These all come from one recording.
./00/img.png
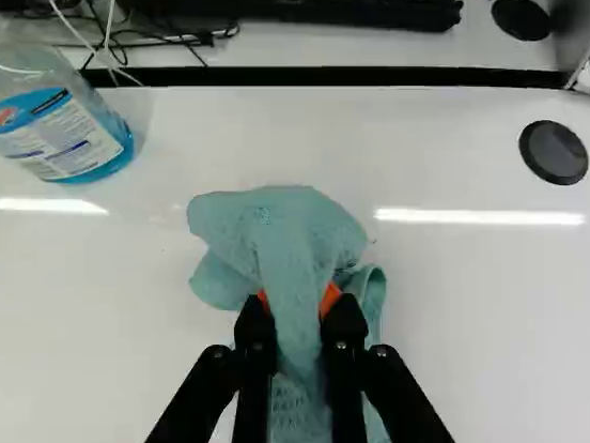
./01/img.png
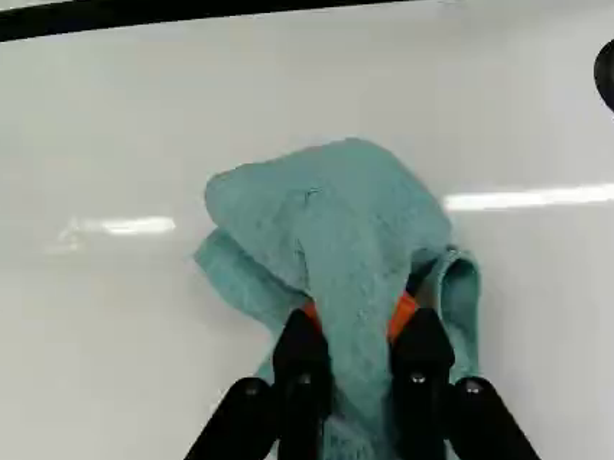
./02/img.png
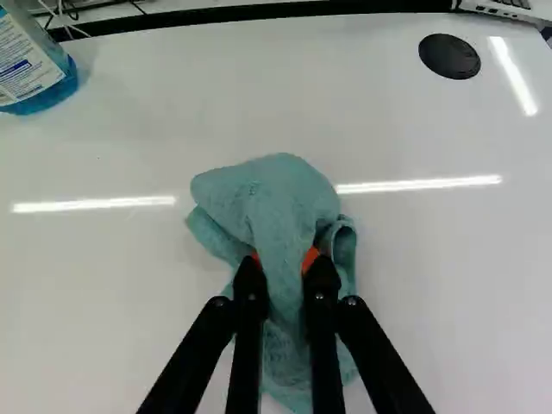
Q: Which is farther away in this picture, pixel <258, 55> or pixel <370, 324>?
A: Pixel <258, 55>.
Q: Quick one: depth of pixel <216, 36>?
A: 11.6 in.
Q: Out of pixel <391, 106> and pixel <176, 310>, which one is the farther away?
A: Pixel <391, 106>.
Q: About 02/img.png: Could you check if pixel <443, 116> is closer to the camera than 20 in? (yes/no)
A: Yes.
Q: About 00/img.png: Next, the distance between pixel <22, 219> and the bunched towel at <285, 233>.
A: 14.0 in.
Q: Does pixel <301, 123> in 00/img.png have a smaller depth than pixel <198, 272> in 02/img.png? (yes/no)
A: No.
